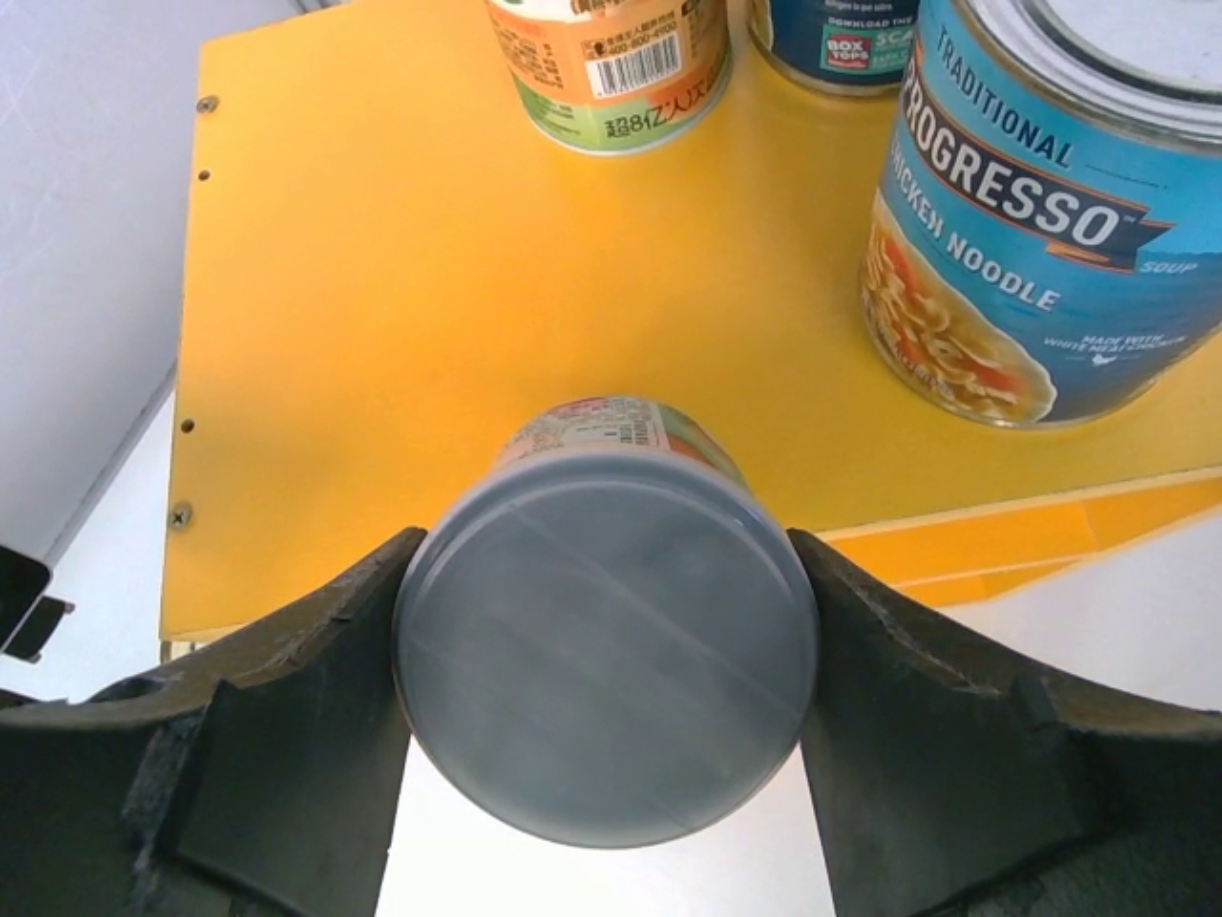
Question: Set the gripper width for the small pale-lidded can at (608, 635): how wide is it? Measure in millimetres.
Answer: Something like 65 mm.

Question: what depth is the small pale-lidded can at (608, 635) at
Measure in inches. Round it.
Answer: The depth is 4 in.

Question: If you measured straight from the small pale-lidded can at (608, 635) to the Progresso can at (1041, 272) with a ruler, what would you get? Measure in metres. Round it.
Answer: They're about 0.10 m apart.

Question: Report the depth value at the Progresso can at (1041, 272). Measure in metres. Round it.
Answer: Roughly 0.13 m.

